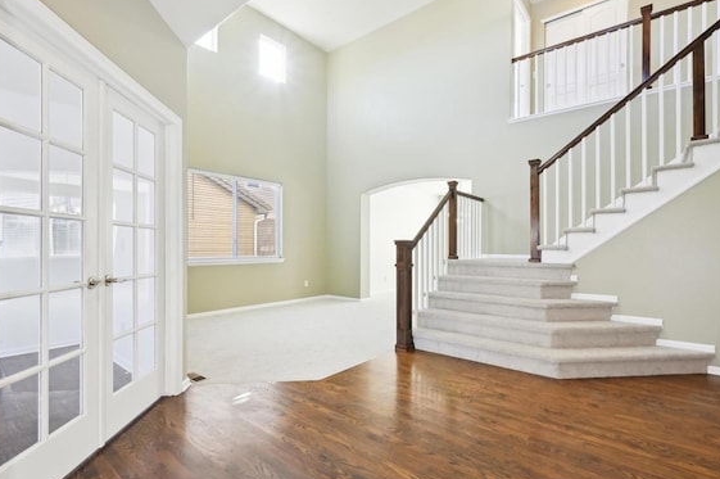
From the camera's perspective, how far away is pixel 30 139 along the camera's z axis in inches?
63.9

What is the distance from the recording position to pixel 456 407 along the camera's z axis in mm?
2396

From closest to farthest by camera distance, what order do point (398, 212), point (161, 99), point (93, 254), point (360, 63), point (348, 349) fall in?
1. point (93, 254)
2. point (161, 99)
3. point (348, 349)
4. point (360, 63)
5. point (398, 212)

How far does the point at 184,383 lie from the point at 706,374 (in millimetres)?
4179

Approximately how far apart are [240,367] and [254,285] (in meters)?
3.18

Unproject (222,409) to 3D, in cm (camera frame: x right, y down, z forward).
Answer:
(-91, 113, 248)

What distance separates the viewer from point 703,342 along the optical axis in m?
2.94

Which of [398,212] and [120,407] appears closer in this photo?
[120,407]

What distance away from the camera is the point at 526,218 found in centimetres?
516

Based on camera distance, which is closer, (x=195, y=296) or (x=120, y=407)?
(x=120, y=407)

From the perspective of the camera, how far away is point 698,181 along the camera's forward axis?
299 centimetres

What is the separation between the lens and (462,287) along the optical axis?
4077 mm

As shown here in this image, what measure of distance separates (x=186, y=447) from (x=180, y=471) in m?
0.24

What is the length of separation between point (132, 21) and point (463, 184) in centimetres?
567

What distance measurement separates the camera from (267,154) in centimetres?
667

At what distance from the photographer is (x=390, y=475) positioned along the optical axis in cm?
169

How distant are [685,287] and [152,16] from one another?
15.0ft

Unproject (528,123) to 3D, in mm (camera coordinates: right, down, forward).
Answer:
(2443, -1668, 5216)

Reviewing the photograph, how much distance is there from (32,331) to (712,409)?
3826 mm

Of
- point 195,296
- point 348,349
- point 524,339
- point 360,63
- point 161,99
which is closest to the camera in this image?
point 161,99

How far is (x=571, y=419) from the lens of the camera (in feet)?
7.20

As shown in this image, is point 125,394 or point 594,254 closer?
point 125,394

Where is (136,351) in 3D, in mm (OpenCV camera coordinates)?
(-1395, 703, 2359)
